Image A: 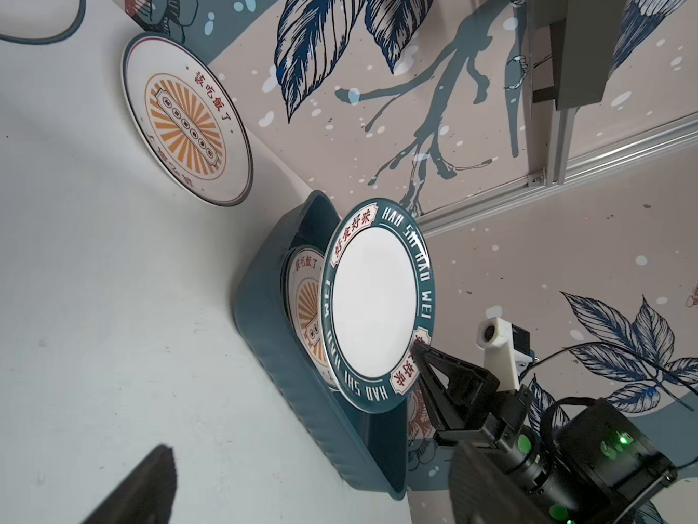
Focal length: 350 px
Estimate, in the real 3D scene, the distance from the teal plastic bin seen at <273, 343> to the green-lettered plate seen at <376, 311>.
Around 105 mm, point to point.

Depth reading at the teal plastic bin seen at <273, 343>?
That's 340 mm.

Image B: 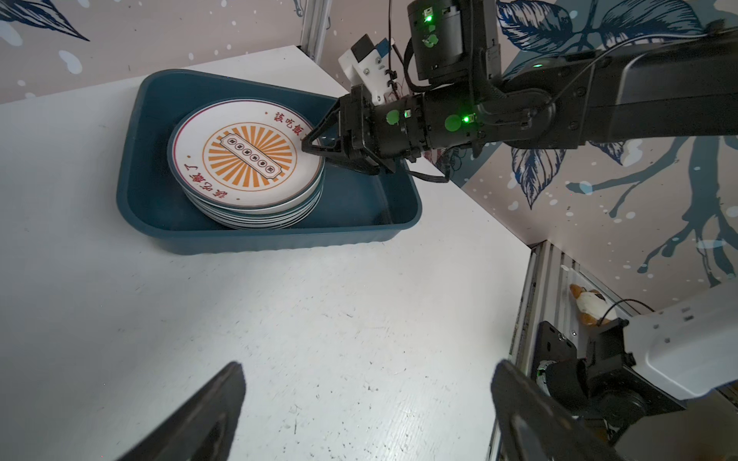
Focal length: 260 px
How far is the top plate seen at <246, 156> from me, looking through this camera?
Around 341 mm.

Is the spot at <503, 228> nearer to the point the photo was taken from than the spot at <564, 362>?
No.

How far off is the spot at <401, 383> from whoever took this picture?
The camera is 320 mm from the spot at <401, 383>.

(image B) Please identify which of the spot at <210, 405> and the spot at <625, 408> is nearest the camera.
It looks like the spot at <210, 405> is nearer.

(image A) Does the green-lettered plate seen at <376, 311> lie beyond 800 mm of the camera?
No.

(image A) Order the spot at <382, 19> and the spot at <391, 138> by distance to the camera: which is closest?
It's the spot at <382, 19>.

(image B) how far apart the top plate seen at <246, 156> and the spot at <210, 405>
The distance is about 319 mm.

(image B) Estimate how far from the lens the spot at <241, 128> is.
That's 359 mm.

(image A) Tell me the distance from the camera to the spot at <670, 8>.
About 499 mm.

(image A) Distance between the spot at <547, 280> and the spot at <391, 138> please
Around 404 mm, point to point.

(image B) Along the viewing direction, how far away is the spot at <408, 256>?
Looks like 425 mm.

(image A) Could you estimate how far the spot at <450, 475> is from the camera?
It's roughly 100 mm from the lens.

